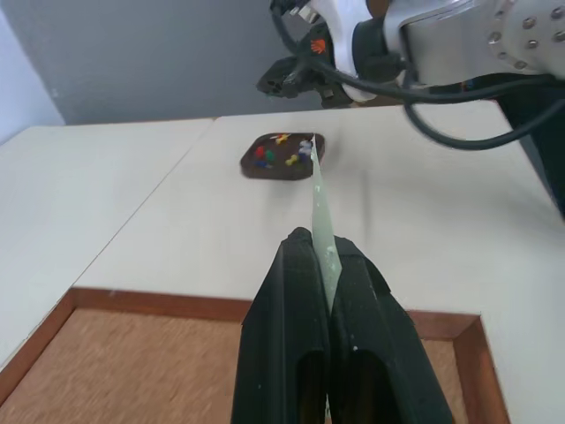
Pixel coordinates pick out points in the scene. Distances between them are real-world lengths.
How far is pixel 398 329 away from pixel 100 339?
0.910 ft

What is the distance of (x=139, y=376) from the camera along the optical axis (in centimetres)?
24.2

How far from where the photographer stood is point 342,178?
1.330 feet

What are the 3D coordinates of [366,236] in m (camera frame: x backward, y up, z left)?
(-0.325, -0.021, -0.078)

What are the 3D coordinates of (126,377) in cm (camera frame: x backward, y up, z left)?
(-24.3, -11.6, 11.1)

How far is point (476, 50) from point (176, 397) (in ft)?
0.966

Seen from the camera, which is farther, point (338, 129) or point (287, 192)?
point (338, 129)

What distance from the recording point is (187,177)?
46.7 cm

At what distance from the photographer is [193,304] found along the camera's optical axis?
278mm

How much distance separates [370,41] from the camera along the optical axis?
24.1 cm

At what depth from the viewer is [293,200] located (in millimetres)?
387

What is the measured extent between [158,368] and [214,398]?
50mm

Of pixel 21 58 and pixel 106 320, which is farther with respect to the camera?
pixel 21 58

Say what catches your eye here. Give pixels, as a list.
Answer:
- green note (316, 197)

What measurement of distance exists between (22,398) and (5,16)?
0.834 meters

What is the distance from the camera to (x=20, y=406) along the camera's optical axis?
23.9 centimetres

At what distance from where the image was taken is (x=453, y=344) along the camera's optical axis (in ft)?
0.772

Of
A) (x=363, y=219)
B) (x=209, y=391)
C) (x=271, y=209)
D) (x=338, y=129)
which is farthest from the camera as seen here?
(x=338, y=129)
